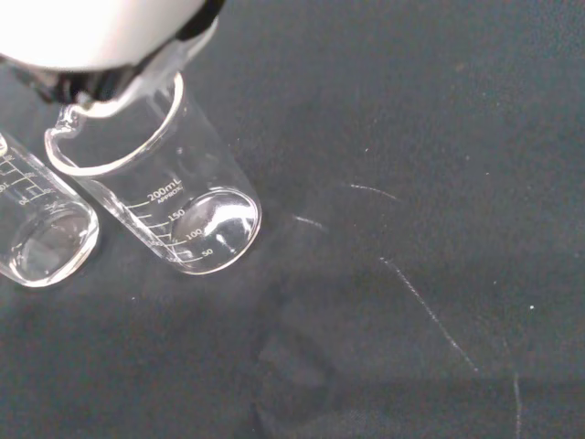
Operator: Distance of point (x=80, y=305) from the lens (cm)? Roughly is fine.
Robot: Depth: 32 cm.
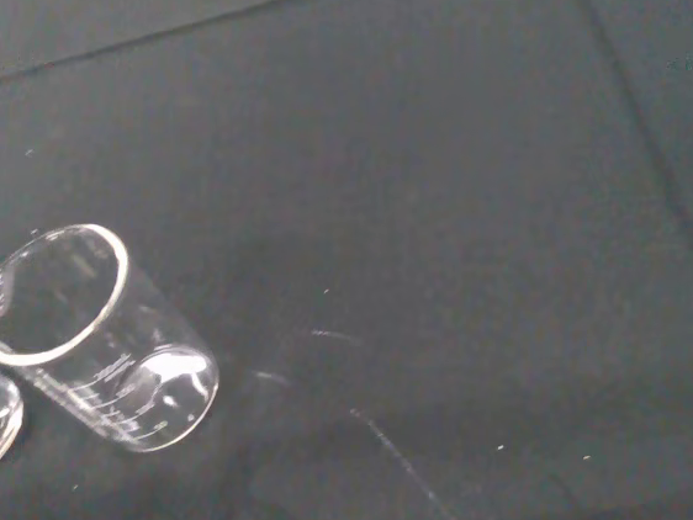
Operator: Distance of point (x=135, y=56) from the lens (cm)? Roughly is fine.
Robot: Depth: 57 cm.
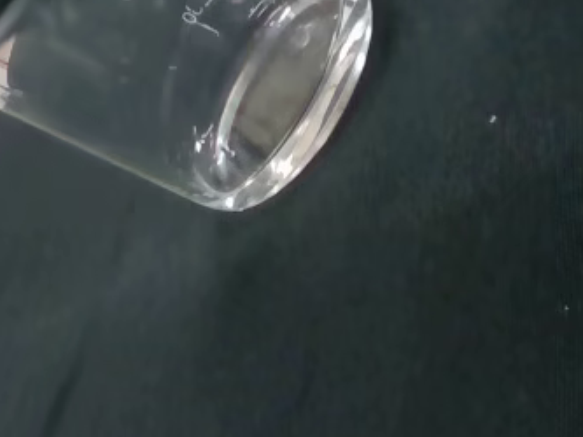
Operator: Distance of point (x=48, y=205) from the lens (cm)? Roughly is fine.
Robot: Depth: 37 cm.
